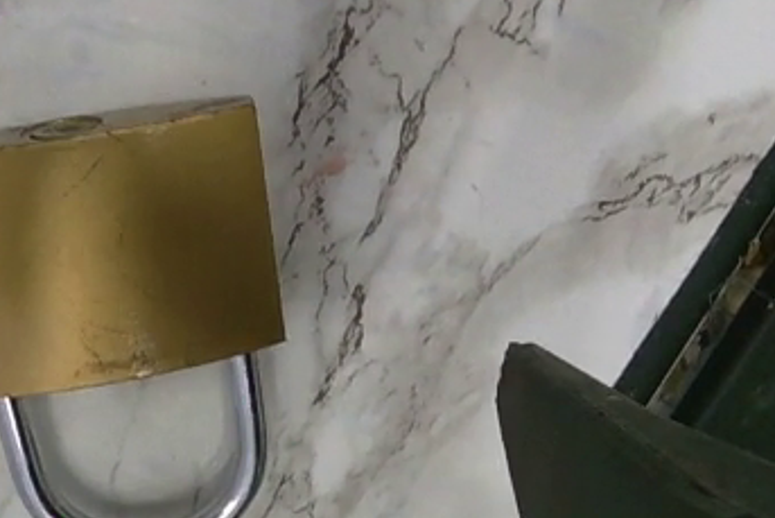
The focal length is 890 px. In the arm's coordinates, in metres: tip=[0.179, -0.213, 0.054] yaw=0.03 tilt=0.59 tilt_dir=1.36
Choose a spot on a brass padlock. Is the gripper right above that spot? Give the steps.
Brass padlock: at (96, 247)
Going straight down, the gripper lands at: (218, 312)
Error right in the image ≈ -0.023 m
Error up in the image ≈ 0.016 m
Image right, in the arm's axes = (cos(yaw), sin(yaw)) = (cos(0.03), sin(0.03)) = (1.000, 0.030)
Image up, in the arm's axes = (-sin(yaw), cos(yaw)) = (-0.030, 1.000)
Move = error right × image right + error up × image up = -0.023 × (1.000, 0.030) + 0.016 × (-0.030, 1.000) = (-0.023, 0.015) m
New position = tip + move = (0.179, -0.213) + (-0.023, 0.015) = (0.156, -0.198) m
Distance to move = √((-0.023)² + 0.015²) = 0.027 m
Lined up (within 0.02 m)? 0.027 ≥ 0.02, so no
